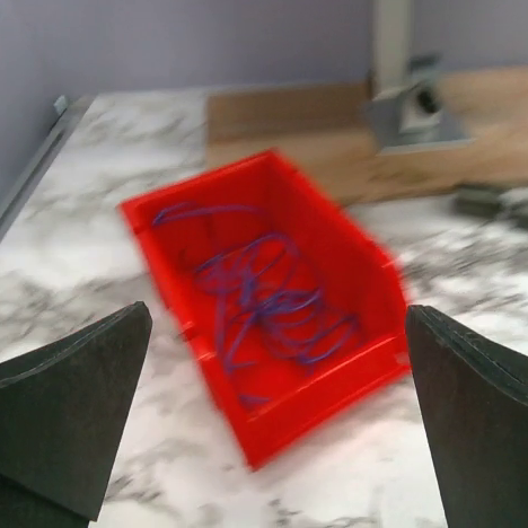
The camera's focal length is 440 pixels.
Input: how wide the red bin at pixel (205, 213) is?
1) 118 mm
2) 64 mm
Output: 1
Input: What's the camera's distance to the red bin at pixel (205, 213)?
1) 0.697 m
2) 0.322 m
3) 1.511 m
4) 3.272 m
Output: 2
